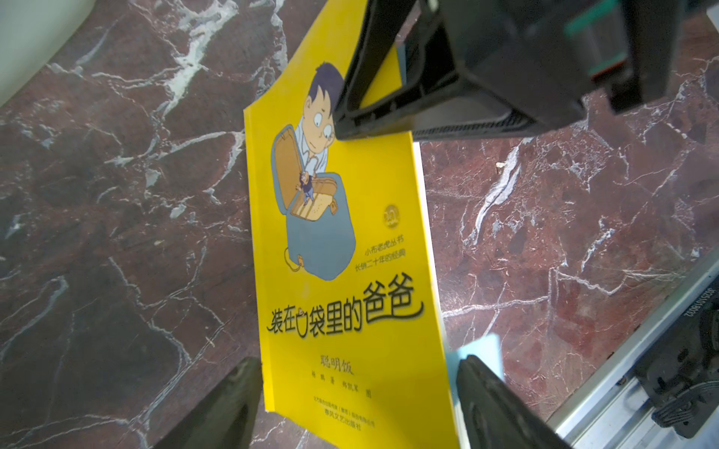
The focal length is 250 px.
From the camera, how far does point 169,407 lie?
0.596 ft

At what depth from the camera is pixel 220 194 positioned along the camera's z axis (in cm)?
20.2

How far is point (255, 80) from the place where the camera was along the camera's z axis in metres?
0.216

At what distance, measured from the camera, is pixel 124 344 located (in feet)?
0.596

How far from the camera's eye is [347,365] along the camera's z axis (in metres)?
0.121

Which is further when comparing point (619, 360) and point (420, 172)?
point (619, 360)

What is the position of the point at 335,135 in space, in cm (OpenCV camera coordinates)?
(-1.1, -3.9, 12.0)

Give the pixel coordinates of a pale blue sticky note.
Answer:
(480,351)

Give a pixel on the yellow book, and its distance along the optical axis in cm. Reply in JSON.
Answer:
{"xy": [342, 240], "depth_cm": 12.4}

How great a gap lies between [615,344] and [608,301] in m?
0.039

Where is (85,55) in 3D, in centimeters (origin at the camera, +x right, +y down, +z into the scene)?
(-21.5, -12.4, 19.8)

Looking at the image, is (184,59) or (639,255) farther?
(639,255)

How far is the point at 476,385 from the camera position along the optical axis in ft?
0.265

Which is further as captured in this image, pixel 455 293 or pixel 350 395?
pixel 455 293

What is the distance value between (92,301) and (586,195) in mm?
438

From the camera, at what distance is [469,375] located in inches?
3.37

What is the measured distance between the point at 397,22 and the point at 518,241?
217 mm

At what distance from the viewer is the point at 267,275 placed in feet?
0.594

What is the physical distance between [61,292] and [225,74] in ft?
0.640
